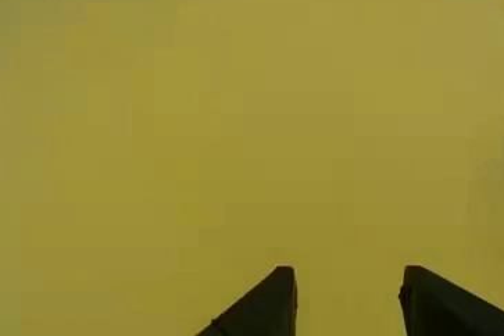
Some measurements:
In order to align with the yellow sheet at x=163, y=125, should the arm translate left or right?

Left.

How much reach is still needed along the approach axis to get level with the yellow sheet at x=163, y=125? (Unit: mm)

~81 mm.

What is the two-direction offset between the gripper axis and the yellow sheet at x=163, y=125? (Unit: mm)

Left: 69 mm and up: 27 mm.

